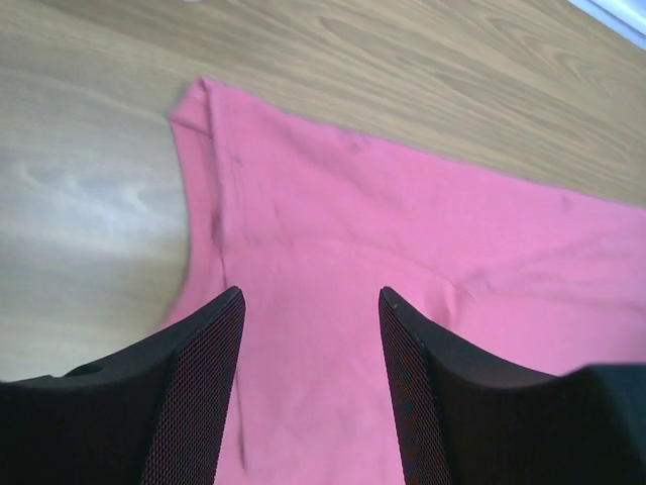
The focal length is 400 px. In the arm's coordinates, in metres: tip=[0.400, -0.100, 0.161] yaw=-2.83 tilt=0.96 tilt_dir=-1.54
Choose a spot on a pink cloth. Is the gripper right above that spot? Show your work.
Pink cloth: at (313, 216)
Spot straight below the gripper: (241, 273)
Gap right in the image ≈ 0.056 m
Gap up in the image ≈ 0.044 m
Image right, in the arm's axes = (cos(yaw), sin(yaw)) = (cos(-2.83), sin(-2.83)) = (-0.952, -0.307)
Image up, in the arm's axes = (-sin(yaw), cos(yaw)) = (0.307, -0.952)
Move = gap right × image right + gap up × image up = 0.056 × (-0.952, -0.307) + 0.044 × (0.307, -0.952) = (-0.040, -0.059) m
Goal = tip + move = (0.400, -0.100) + (-0.040, -0.059) = (0.360, -0.159) m
Distance to move = √((-0.040)² + (-0.059)²) = 0.071 m
Lined up (within 0.02 m)? 0.071 ≥ 0.02, so no
